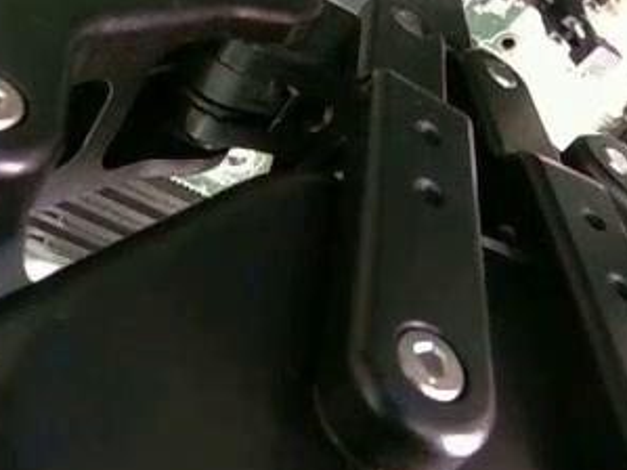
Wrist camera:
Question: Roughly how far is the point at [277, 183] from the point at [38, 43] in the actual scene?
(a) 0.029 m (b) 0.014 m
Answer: a

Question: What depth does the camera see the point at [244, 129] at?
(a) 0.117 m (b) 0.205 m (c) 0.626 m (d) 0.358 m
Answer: a

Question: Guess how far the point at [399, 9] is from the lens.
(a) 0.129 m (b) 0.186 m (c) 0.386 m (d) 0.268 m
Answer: a

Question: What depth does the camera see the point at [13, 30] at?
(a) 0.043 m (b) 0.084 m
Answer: b

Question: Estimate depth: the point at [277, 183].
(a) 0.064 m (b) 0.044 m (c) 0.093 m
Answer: c

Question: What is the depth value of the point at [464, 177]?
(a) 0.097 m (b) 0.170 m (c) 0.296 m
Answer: a

